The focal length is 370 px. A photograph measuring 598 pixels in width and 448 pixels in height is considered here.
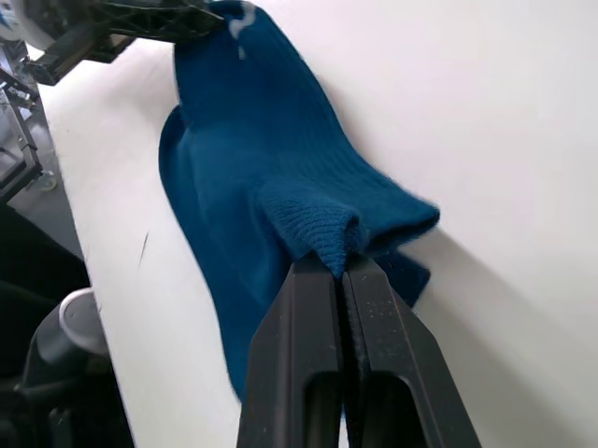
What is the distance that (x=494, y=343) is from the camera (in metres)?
0.134

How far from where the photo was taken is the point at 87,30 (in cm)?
19.9

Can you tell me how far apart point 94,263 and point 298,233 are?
19.1 centimetres

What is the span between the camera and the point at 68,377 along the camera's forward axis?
13.10 inches

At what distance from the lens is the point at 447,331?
0.460 feet

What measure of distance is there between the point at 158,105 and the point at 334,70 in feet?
0.452

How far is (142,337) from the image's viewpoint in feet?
0.646

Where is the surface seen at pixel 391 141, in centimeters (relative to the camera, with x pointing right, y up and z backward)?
(4.8, 4.3, -18.4)

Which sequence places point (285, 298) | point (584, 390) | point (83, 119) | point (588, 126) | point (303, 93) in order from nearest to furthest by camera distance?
point (285, 298), point (584, 390), point (588, 126), point (303, 93), point (83, 119)

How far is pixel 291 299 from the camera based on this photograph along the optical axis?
0.069 meters

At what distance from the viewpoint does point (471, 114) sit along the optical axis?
17.2 cm

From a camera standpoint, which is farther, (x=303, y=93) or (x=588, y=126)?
(x=303, y=93)

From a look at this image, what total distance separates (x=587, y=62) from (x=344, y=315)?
17.6 centimetres

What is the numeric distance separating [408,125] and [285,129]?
0.062 metres

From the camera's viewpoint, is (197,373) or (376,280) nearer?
(376,280)

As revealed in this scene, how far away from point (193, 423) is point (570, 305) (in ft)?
0.534

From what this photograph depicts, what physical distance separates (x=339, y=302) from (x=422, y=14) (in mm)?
202

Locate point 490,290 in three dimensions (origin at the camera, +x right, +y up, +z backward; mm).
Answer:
(75, -25, -140)

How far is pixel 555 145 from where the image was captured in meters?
0.152

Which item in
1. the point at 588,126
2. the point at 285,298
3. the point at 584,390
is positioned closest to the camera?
the point at 285,298

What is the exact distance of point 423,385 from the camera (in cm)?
5.7

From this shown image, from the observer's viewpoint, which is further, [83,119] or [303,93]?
[83,119]

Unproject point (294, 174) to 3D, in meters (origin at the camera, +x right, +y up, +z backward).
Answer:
(-0.001, 0.023, -0.162)
